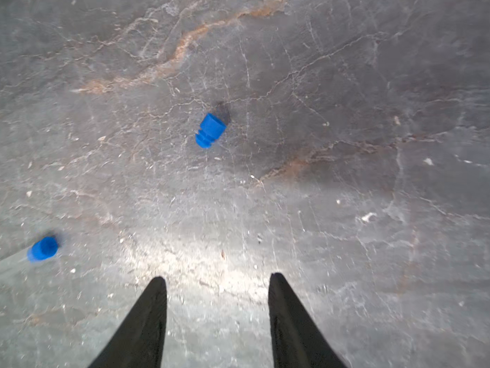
The stopper @ <209, 130>: lateral and vertical shift needed to align the TCP, in millimeters?
5 millimeters left; 34 millimeters up
By how much should the gripper move forward to bring its tips level with the stopper @ <209, 130>, in millimeters?
90 millimeters
